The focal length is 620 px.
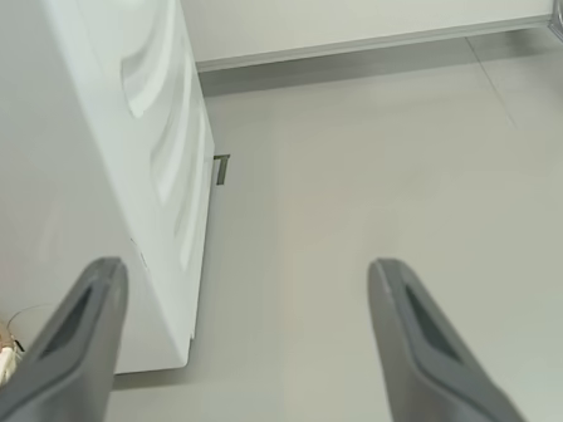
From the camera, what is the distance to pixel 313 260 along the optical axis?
0.702 meters

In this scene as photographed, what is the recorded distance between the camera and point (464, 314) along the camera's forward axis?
61.6 centimetres

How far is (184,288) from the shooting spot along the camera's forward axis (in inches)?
23.00

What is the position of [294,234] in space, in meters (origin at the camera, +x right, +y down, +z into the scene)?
(0.012, 0.027, 0.744)

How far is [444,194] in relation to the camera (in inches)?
30.22

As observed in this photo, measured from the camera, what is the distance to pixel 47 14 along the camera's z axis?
1.162ft

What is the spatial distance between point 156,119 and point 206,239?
0.808 ft

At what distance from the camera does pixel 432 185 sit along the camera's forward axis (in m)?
0.782

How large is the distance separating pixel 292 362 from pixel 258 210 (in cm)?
25.2

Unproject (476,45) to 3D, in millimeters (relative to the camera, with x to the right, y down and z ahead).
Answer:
(315, -272, 1059)

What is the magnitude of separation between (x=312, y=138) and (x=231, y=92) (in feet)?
0.736

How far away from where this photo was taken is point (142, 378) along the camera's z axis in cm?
59.2

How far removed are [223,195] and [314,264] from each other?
7.50 inches

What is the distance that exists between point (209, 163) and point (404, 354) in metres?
0.766

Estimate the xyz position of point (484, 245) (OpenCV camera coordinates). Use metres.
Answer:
(0.212, 0.037, 0.687)

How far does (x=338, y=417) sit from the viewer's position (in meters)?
0.536

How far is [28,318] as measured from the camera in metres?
0.513
